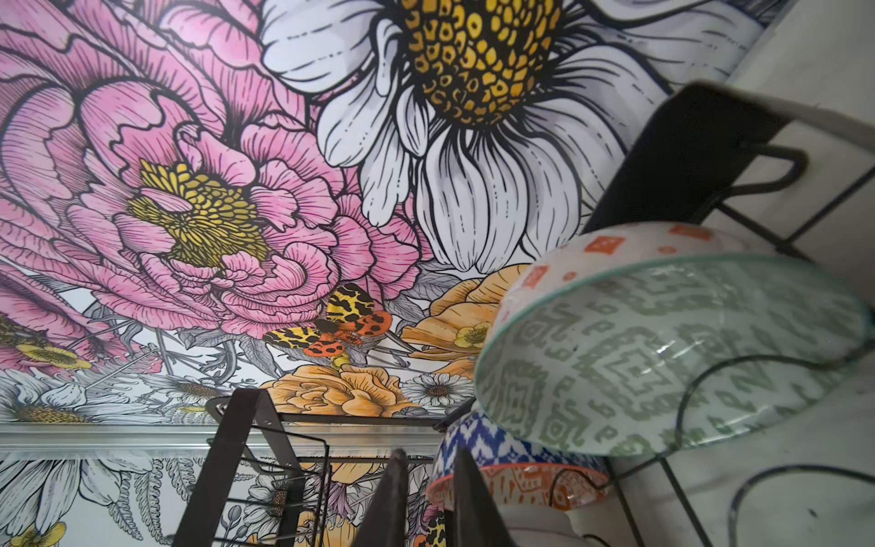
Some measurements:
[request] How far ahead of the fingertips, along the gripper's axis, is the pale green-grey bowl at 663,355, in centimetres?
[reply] 5.7 cm.
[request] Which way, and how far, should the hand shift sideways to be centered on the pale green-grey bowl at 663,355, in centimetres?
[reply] 11.2 cm to the right.
